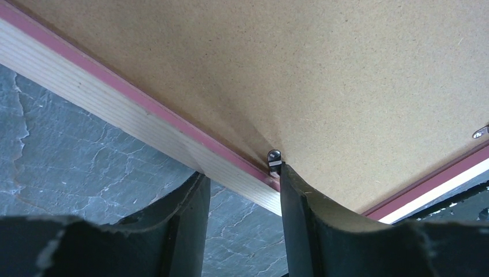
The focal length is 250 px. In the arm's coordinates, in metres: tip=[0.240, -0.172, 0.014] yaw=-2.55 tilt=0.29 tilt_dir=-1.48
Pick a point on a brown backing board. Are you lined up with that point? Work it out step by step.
Brown backing board: at (342, 82)
Going straight down, the gripper lands at: (245, 170)
Offset right in the picture: about 0.048 m
Offset up in the picture: about 0.055 m
Picture right, in the arm's axes = (cos(yaw), sin(yaw)) = (cos(-2.55), sin(-2.55)) = (-0.830, -0.558)
Picture up, in the arm's axes = (-sin(yaw), cos(yaw)) = (0.558, -0.830)
Move = offset right * picture right + offset up * picture up = 0.048 * (-0.830, -0.558) + 0.055 * (0.558, -0.830) = (-0.009, -0.072) m
Target = tip + move = (0.240, -0.172) + (-0.009, -0.072) = (0.231, -0.244) m
Length of the move = sqrt((-0.009)^2 + (-0.072)^2) = 0.073 m
Lined up (within 0.02 m)? 0.073 >= 0.02, so no
